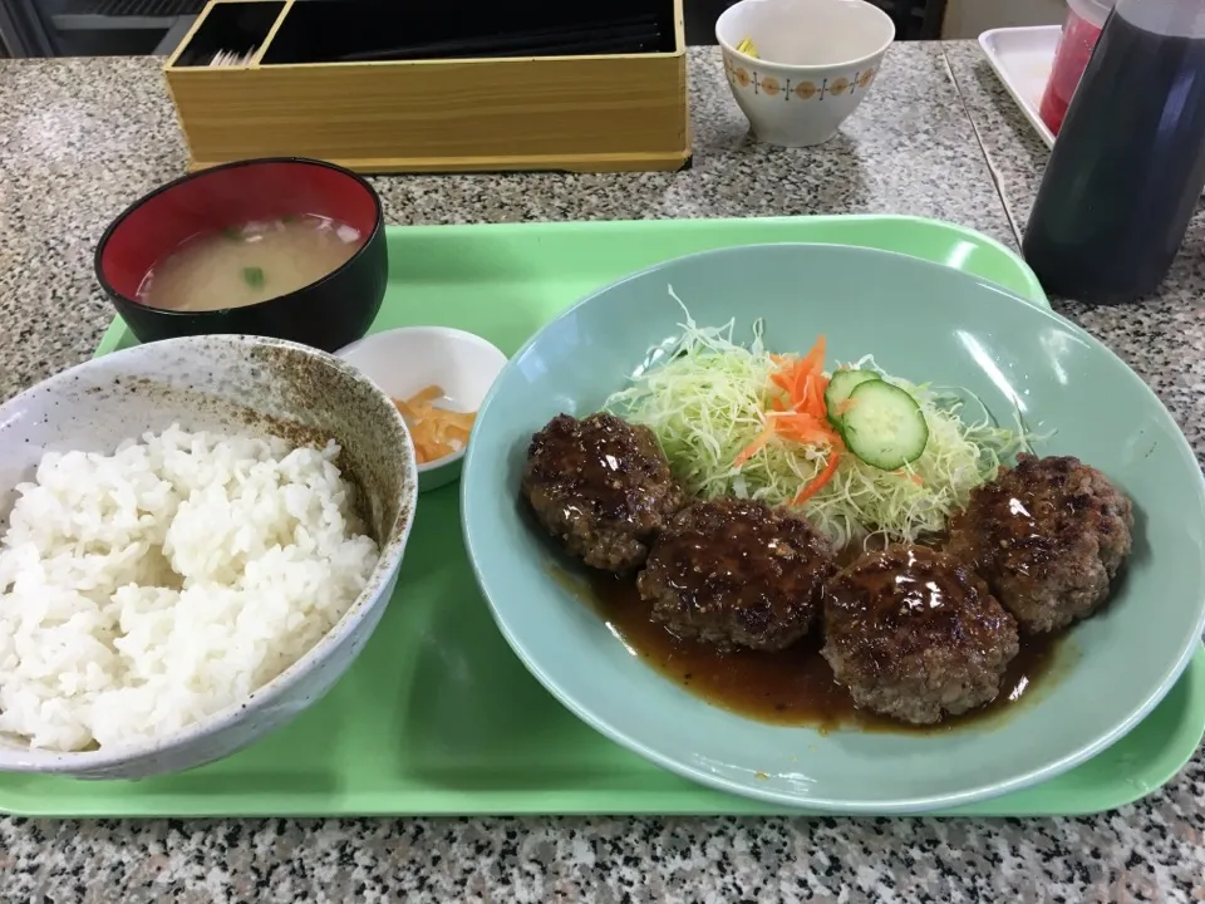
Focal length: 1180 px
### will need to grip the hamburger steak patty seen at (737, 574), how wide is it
0.065 m

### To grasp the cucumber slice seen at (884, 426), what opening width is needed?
0.036 m

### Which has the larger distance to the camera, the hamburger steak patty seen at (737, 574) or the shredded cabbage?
The shredded cabbage

